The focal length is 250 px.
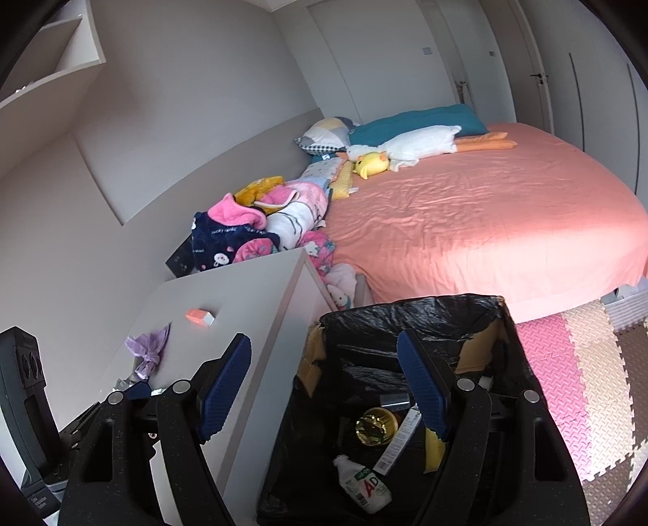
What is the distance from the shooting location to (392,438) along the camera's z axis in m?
0.370

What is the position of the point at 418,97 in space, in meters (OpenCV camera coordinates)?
(1.036, -1.929, 2.095)

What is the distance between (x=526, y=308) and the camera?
27.91 inches

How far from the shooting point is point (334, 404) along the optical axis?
41.7cm

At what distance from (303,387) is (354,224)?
75.4 cm

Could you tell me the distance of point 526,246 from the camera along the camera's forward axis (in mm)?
603

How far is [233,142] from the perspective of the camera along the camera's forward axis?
1.013 meters

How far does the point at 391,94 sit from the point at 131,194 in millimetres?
2684

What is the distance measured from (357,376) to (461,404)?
1.420 feet

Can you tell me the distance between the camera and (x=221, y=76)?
3.021 ft

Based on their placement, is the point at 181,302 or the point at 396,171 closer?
the point at 181,302

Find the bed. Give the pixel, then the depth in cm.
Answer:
[486, 227], 69.8 cm

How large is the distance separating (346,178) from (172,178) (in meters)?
0.961

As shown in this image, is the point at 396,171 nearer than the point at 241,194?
No

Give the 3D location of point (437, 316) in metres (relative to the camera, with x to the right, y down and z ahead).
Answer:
(0.176, 0.069, 0.358)

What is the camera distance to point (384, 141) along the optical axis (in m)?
1.467

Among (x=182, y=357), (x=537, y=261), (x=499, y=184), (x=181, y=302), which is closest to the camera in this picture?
(x=182, y=357)

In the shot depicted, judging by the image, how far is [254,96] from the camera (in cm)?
120.9
